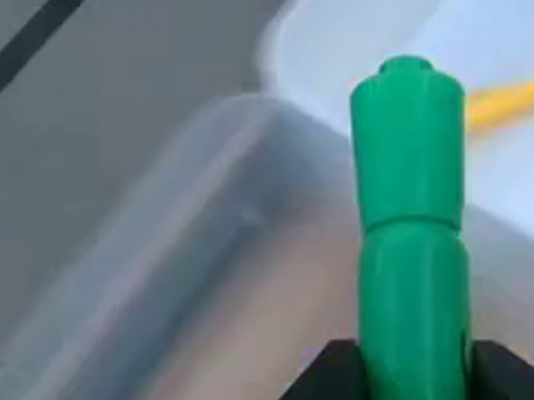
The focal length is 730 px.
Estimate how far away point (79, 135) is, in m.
1.27
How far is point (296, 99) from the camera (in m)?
0.23
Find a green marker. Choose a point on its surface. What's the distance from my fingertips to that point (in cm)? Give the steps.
Where the fingertips would meet: pixel (421, 381), depth: about 11.0 cm
Green marker: pixel (407, 229), depth: about 10.0 cm
Ahead = object depth - fingertip depth = 10.0 - 11.0 = -1.0 cm
Right of the fingertips: about -0.3 cm
Down from the fingertips: about -2.3 cm
Distance = sqrt(ahead^2 + right^2 + down^2) = sqrt((-1.0)^2 + (-0.3)^2 + (-2.3)^2) = 2.5 cm
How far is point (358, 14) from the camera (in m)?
0.28
